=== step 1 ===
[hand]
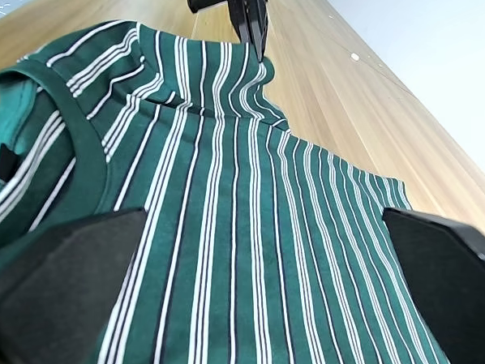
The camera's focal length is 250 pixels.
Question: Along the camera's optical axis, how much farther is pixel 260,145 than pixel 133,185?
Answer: Roughly 102 millimetres

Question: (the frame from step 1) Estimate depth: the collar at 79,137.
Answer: Roughly 171 millimetres

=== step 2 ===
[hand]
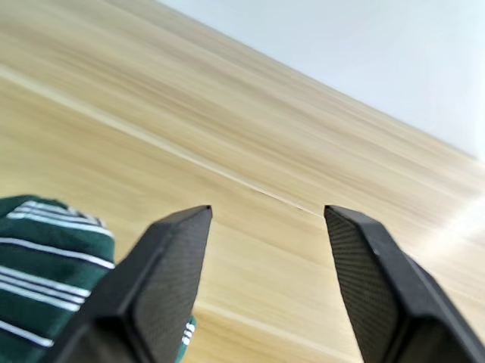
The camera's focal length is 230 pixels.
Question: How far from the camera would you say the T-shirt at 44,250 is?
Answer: Roughly 151 millimetres

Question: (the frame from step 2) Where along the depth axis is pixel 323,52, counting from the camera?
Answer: Roughly 467 millimetres

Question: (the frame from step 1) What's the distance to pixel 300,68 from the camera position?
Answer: Roughly 502 millimetres

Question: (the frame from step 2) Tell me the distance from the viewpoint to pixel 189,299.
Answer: Roughly 79 millimetres

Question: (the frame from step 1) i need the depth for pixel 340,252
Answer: Roughly 236 millimetres

